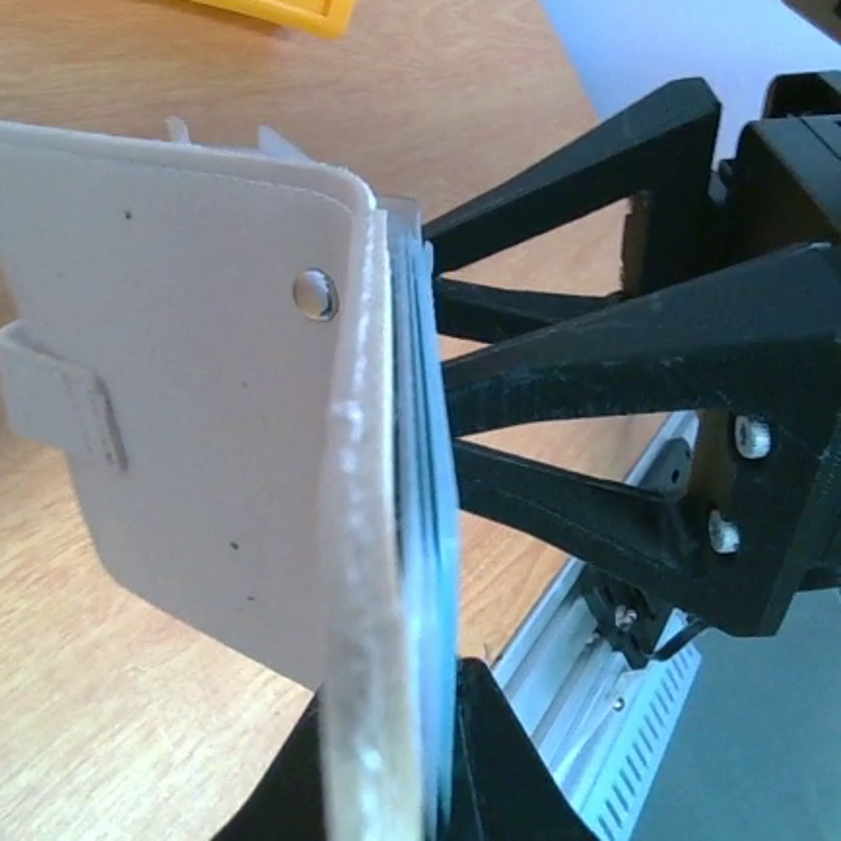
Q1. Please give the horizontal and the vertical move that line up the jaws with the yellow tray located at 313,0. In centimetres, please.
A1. left: 5.1 centimeters, then up: 10.0 centimeters

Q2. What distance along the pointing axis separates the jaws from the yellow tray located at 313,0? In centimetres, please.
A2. approximately 35.6 centimeters

